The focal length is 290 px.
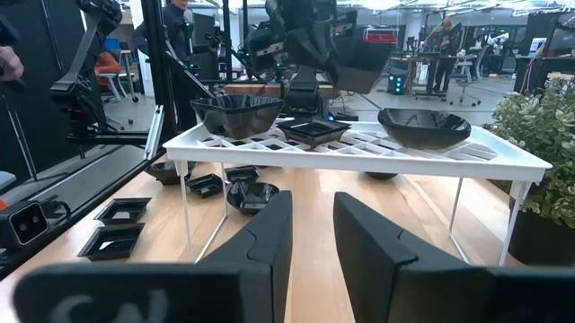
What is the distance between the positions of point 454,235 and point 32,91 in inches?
109.80

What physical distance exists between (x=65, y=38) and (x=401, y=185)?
9.362 ft

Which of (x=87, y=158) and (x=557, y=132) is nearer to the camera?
(x=557, y=132)

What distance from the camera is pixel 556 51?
119.72 inches

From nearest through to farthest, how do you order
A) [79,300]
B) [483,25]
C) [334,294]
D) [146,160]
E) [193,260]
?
[79,300] → [334,294] → [193,260] → [146,160] → [483,25]

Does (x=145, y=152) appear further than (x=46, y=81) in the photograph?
No

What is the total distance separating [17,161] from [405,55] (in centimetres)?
421.6

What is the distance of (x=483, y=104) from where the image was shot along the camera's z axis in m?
3.608

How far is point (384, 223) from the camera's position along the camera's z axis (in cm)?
7.7

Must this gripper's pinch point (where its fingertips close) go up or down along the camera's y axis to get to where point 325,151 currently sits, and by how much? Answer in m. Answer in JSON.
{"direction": "up", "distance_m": 0.030}

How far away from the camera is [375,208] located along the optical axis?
0.468 meters

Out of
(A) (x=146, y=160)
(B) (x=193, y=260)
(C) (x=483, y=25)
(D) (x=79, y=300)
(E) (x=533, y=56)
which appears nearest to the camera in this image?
(D) (x=79, y=300)

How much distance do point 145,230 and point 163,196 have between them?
0.340 feet

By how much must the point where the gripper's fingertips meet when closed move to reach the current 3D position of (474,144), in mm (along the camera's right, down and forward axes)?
(182, -37, 189)

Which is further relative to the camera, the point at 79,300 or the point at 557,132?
the point at 557,132

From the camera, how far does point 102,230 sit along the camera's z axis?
392 millimetres

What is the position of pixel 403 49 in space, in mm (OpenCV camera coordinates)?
(1557, -1507, 3882)

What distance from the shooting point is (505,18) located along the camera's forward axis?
3.616 metres

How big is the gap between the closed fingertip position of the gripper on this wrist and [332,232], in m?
0.312

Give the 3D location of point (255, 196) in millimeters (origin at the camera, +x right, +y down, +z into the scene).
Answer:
(-51, 55, 463)

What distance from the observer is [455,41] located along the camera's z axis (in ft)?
12.406

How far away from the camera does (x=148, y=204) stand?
0.480 meters

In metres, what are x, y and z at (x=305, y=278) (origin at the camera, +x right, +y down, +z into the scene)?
(0.020, 0.130, 0.326)

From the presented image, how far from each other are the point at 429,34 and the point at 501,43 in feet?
3.038

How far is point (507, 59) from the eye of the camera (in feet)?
12.400

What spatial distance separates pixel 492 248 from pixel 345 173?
0.283m

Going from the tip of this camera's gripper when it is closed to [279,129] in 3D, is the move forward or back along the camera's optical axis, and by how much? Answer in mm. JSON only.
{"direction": "forward", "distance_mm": 234}
